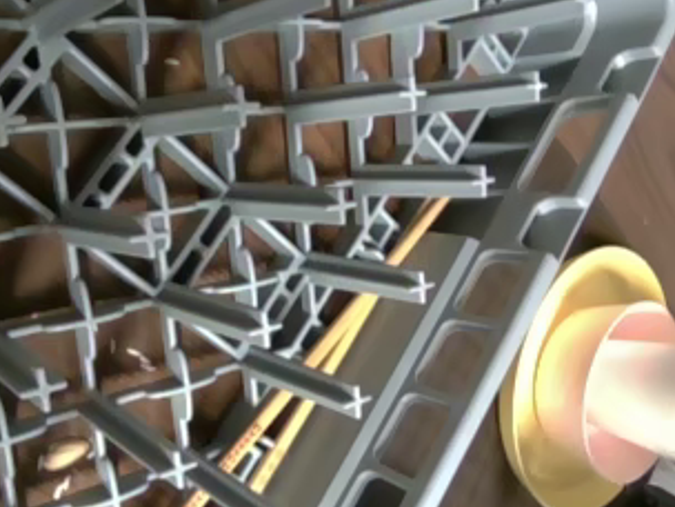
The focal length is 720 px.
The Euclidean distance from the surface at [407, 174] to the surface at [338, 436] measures 4.9 inches.
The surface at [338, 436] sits 13.0 inches from the camera.
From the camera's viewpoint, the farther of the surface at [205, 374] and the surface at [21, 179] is the surface at [205, 374].
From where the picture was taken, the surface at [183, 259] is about 12.0 inches away.
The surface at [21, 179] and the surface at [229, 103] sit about 3.4 inches from each other.
